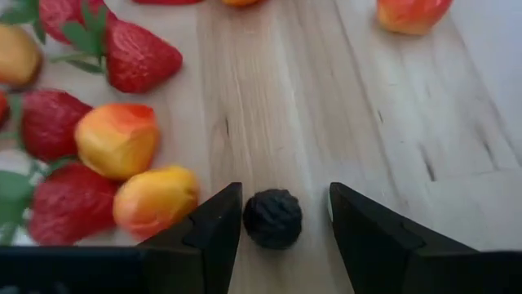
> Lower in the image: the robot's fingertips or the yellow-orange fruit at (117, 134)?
The robot's fingertips
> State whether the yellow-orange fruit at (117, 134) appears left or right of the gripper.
Left
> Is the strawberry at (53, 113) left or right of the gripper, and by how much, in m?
Left 0.092 m
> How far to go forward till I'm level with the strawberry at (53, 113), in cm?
0.5 cm
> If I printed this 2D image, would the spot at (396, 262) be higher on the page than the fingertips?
No
